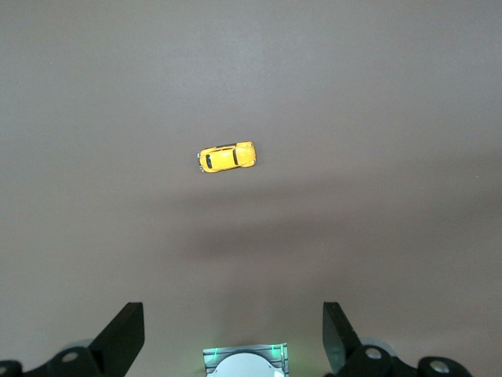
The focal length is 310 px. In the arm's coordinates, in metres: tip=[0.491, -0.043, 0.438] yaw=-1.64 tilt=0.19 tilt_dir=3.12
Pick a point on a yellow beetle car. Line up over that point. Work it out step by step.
Yellow beetle car: pixel (227, 158)
Spot straight below the gripper: (245, 162)
Offset right in the image: about -0.033 m
Offset up in the image: about 0.011 m
Image right, in the arm's axes = (cos(yaw), sin(yaw)) = (cos(-1.64), sin(-1.64)) = (-0.069, -0.998)
Image up, in the arm's axes = (-sin(yaw), cos(yaw)) = (0.998, -0.069)
Move = offset right * image right + offset up * image up = -0.033 * (-0.069, -0.998) + 0.011 * (0.998, -0.069) = (0.013, 0.032) m
New position = tip + move = (0.491, -0.043) + (0.013, 0.032) = (0.504, -0.011) m
Length of the move = sqrt(0.013^2 + 0.032^2) = 0.035 m
Lined up before moving (within 0.02 m)? 0.035 >= 0.02, so no
